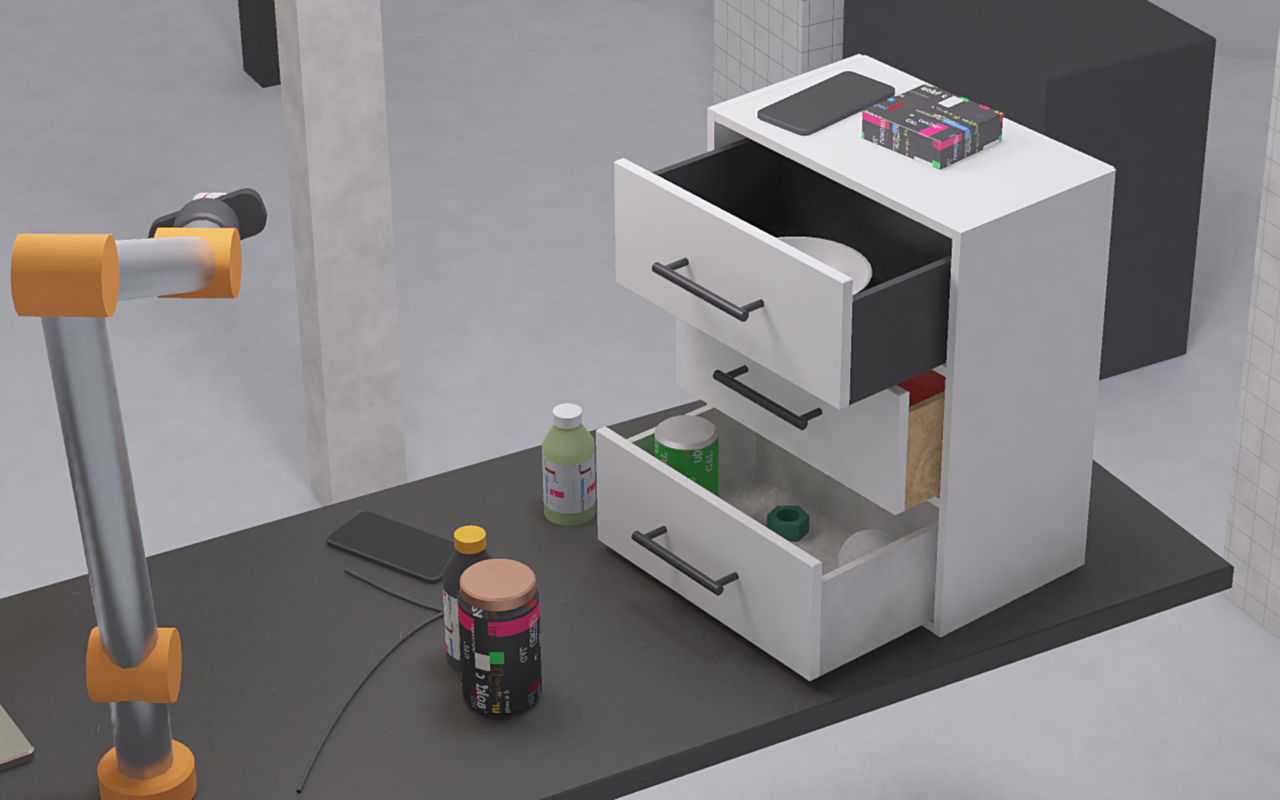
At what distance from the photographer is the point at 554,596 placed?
9.941ft

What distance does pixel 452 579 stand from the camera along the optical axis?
286.8cm

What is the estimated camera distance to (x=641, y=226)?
2901mm

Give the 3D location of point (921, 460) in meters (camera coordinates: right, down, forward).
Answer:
(0.270, 0.058, 2.858)

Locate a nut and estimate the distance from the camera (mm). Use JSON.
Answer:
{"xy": [788, 522], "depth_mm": 3085}

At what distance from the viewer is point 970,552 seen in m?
2.938

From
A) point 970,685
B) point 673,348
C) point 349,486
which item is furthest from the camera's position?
point 673,348

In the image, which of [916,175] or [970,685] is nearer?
[916,175]

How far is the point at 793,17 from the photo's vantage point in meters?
5.251

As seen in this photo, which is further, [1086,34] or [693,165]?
[1086,34]

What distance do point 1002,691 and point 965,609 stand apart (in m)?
1.240

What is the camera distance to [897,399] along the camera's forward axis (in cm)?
280.0

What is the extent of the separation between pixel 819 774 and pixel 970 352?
132.7 cm

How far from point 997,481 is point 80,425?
36.82 inches

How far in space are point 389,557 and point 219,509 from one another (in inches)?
62.27

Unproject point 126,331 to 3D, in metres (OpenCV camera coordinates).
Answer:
(-0.882, -0.118, 5.111)

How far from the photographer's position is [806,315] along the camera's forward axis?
273.9 centimetres

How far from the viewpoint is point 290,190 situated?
4.384 metres
